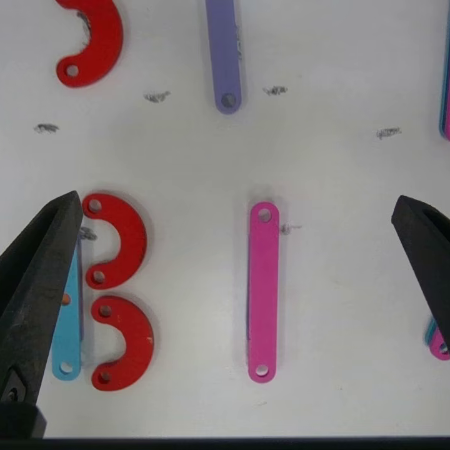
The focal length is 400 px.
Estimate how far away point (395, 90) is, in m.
0.283
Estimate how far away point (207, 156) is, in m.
0.285
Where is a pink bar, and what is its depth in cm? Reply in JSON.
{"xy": [262, 290], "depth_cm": 28.4}
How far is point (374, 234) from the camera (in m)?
0.293
